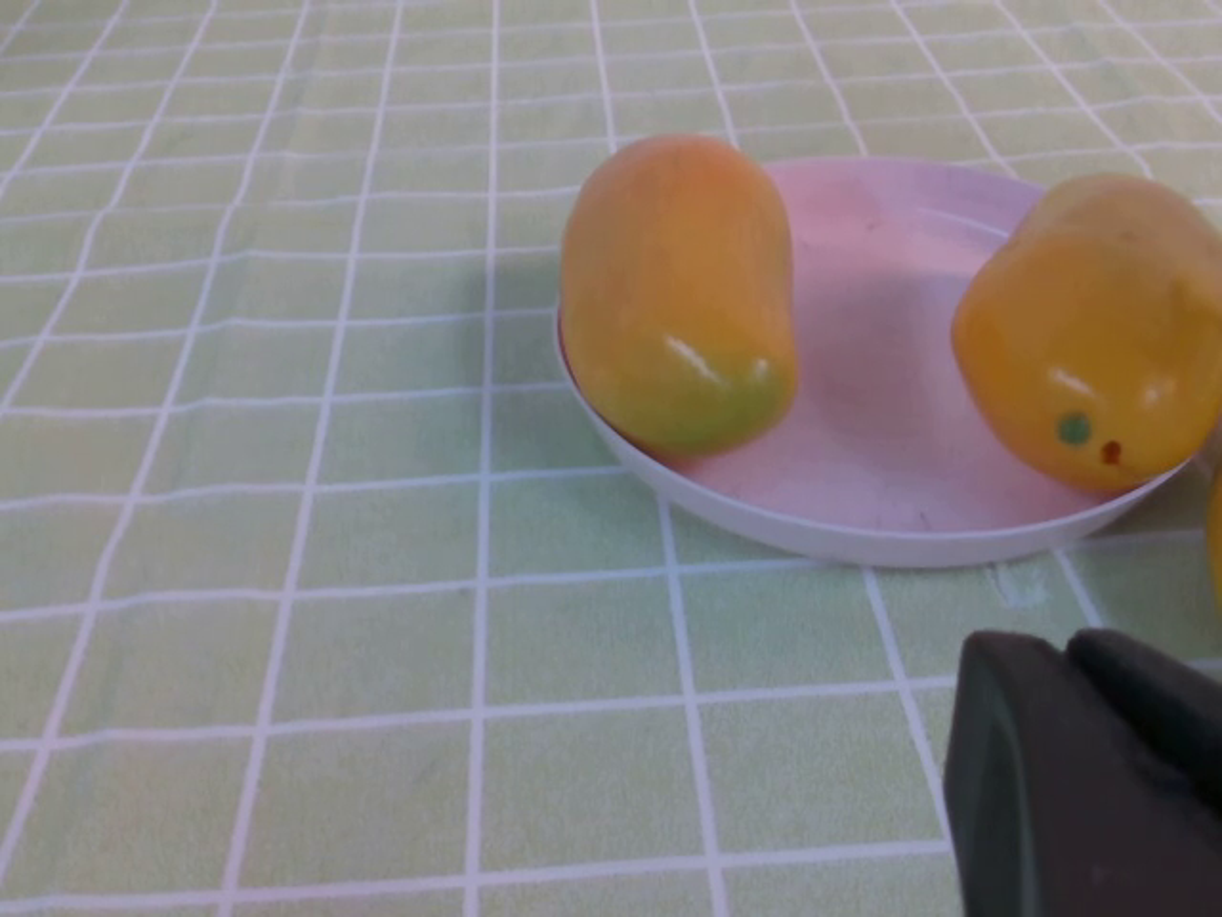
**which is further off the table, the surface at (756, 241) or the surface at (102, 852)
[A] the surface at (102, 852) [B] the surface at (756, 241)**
B

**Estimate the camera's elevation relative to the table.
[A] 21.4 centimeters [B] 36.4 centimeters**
A

